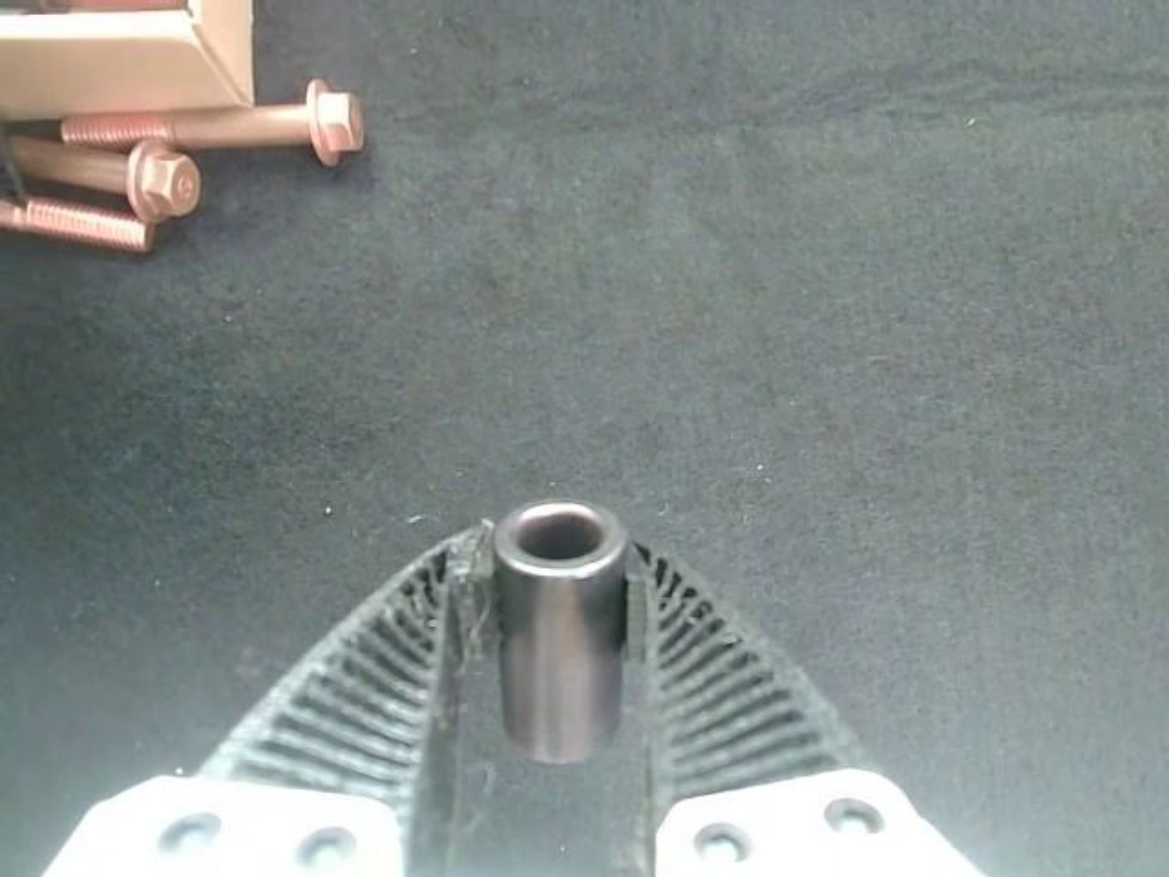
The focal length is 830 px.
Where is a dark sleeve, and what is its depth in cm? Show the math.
Pixel: (561, 640)
Opposite edges: (561, 503), (561, 762)
Span in pixels = 762 − 503 = 259 px
Physical span ≈ 4.1 cm
Depth = focal length × physical span / span in pixels = 830 × 4.1 / 259 = 13.1 cm
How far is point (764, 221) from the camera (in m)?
0.238
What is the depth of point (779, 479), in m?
0.230
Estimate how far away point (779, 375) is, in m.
0.234
